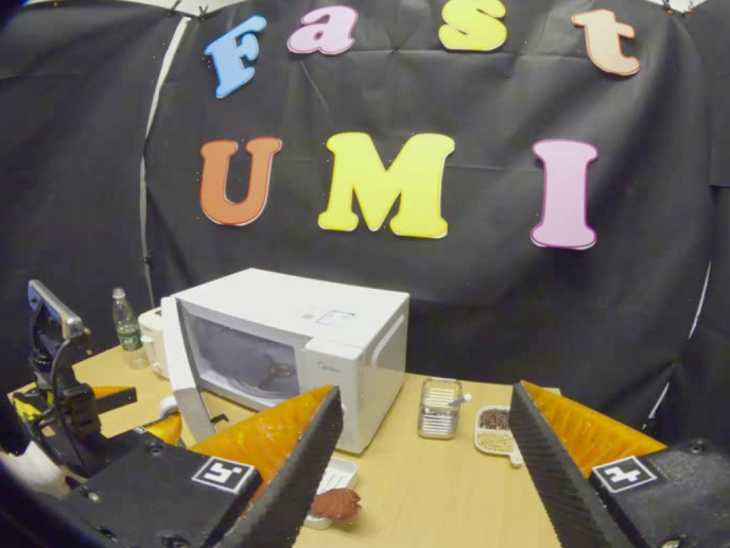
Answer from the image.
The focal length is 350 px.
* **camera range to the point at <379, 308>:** 64.1 cm
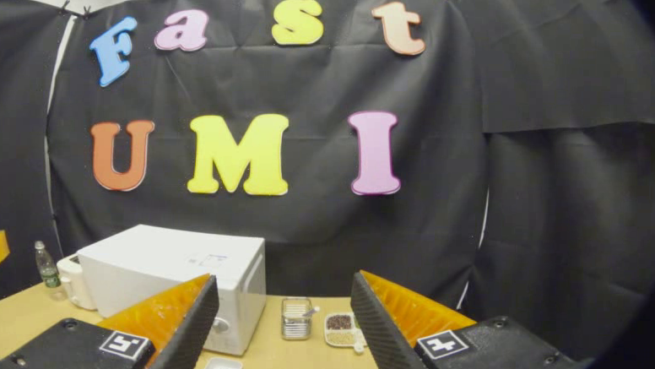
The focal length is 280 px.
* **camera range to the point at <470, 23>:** 78.4 cm
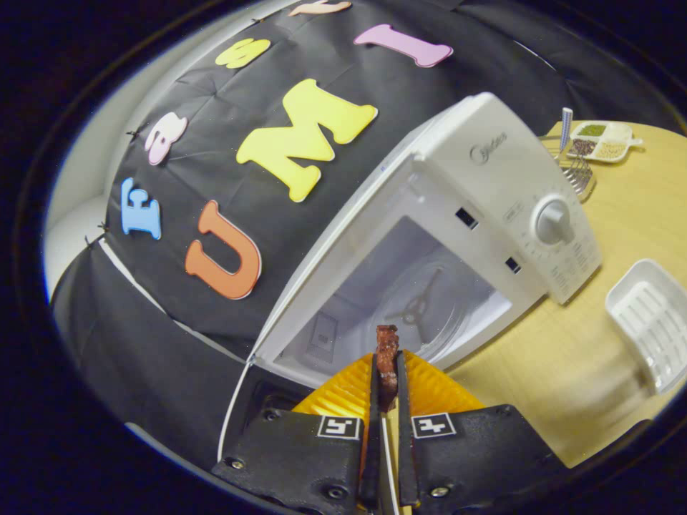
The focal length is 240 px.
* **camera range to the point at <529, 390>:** 15.2 cm
